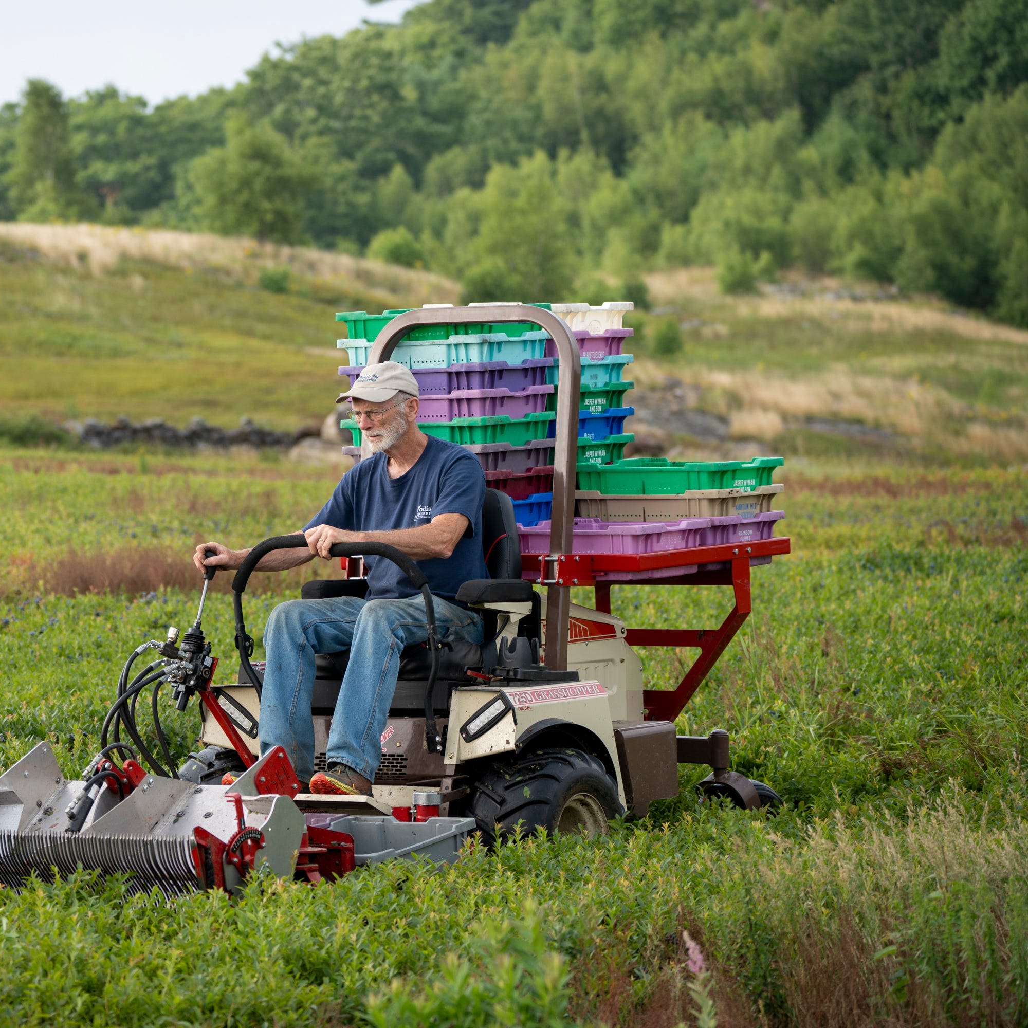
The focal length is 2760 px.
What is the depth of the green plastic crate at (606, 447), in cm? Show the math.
Opposite edges: (578, 443), (634, 439)
Actual size ≈ 30.0 cm
Size in pixels = √((634 − 578)² + (443 − 439)²) = 56 px
Distance = focal length × actual size / size in pixels = 2760 × 30.0 / 56 = 1478.6 cm
